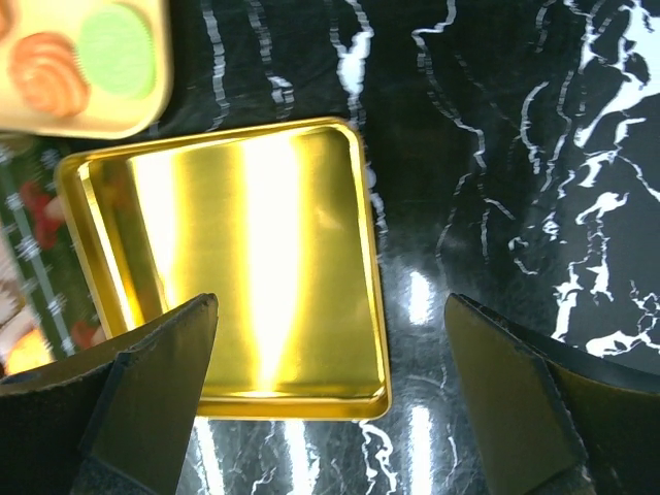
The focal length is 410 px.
Direction check: does moving the orange cookie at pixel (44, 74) to the yellow tray at pixel (253, 216) mean going left or right in the image?
Answer: right
Assess: is the yellow tray at pixel (253, 216) narrow enough for a finger spread of 10 inches?
Answer: yes
Tell me whether the yellow tray at pixel (253, 216) needs to go down or up in the image to reach the orange cookie.
Answer: up
